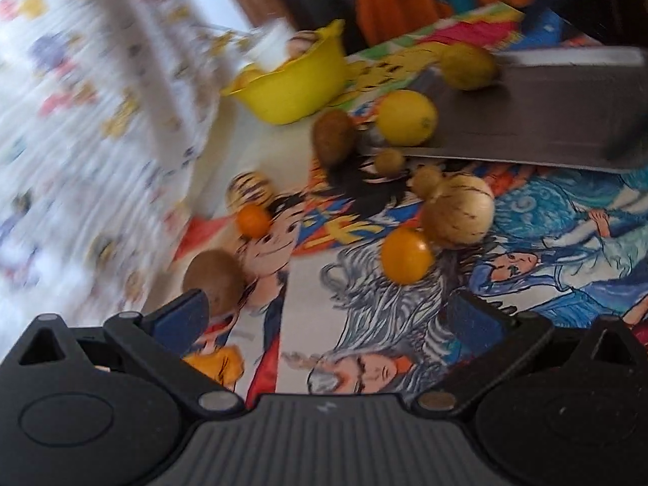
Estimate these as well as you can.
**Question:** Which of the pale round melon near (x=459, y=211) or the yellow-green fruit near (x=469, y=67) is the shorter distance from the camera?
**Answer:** the pale round melon

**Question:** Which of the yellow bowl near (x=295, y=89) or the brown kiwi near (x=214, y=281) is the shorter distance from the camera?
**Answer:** the brown kiwi

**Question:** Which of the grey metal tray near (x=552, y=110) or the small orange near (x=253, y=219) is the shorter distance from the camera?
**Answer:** the grey metal tray

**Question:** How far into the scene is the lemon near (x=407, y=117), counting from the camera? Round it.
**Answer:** 33 cm

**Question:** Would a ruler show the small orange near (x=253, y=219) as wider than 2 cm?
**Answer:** yes

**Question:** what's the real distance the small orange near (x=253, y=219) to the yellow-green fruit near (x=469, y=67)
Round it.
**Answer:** 27 cm

